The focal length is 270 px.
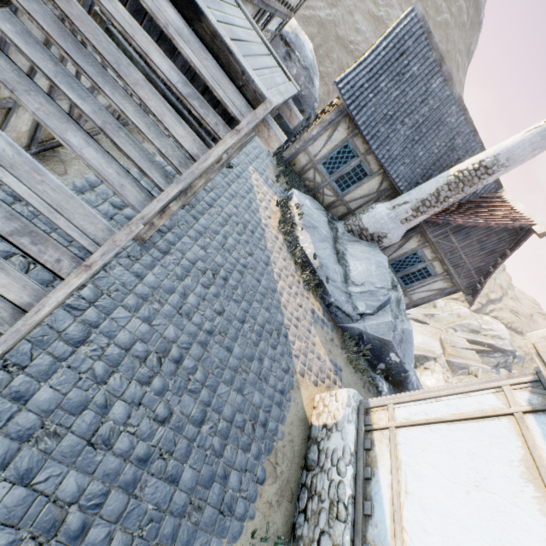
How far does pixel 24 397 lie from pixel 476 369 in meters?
38.0

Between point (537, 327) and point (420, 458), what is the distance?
242 feet

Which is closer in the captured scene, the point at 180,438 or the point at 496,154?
the point at 180,438

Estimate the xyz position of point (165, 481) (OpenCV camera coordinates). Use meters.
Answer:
(-1.32, 2.58, 3.38)

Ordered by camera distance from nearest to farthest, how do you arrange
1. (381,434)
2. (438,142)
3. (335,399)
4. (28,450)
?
1. (28,450)
2. (381,434)
3. (335,399)
4. (438,142)

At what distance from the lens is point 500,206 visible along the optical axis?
416 inches

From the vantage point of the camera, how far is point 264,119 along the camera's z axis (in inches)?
117

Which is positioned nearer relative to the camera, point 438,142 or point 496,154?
point 496,154

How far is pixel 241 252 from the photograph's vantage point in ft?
21.3

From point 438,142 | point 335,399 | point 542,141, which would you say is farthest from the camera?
point 438,142

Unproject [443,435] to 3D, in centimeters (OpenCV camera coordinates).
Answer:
(260, 248, 416)

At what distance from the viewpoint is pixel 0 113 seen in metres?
2.93

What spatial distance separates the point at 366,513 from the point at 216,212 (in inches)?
241

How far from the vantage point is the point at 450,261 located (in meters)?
11.0

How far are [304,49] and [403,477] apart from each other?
14.3m

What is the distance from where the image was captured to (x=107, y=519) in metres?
2.85

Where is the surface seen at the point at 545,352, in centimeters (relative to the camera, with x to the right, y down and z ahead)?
(353, 103, 353)

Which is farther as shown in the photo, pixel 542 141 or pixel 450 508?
pixel 542 141

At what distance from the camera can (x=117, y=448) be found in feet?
10.4

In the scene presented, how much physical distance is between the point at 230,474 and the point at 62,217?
13.2 ft

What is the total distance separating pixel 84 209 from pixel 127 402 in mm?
2502

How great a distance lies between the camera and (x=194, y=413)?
4000 mm

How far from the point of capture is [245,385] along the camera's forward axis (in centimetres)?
490
